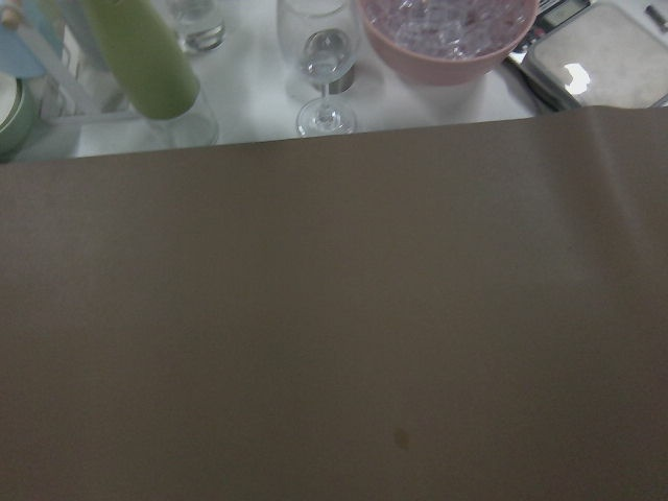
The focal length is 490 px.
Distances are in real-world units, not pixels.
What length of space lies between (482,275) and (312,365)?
152 millimetres

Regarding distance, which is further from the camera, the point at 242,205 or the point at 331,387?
the point at 242,205

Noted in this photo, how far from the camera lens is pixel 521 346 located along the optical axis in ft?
1.221

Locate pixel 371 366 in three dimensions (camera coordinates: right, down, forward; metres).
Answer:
(0.028, 0.087, 0.372)

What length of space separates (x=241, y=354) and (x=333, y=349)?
0.235ft

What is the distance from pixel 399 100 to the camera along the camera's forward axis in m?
0.520

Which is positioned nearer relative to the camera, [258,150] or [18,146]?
[258,150]

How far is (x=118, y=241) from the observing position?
0.405 meters

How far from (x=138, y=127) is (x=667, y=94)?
54.4cm

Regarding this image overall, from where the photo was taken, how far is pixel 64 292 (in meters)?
0.395

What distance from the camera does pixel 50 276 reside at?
399 mm

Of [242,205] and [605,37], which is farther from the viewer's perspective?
[605,37]

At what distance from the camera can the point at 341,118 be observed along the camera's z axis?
51.5 centimetres

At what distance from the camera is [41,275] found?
0.400 metres

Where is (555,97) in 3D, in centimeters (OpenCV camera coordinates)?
(22.7, -16.0, 49.8)

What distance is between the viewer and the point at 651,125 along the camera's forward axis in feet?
1.354

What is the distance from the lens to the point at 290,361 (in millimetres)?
376

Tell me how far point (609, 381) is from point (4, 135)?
578 millimetres

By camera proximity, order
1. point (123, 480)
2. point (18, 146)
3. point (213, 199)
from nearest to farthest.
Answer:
point (123, 480), point (213, 199), point (18, 146)

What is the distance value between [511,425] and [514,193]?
0.600ft

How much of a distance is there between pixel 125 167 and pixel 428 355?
0.301m

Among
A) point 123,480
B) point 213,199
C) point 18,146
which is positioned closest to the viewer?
point 123,480

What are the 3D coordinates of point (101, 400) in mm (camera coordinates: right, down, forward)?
(-179, 113, 372)
